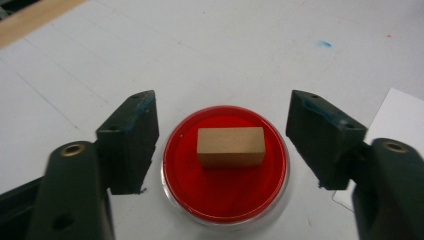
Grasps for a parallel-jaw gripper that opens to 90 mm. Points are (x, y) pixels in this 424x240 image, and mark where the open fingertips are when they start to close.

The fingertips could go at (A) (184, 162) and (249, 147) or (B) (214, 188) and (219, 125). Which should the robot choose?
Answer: B

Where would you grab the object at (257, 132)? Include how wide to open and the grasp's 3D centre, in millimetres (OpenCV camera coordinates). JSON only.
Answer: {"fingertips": [[220, 190], [231, 124]], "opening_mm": 43, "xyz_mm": [9, 21, 130]}

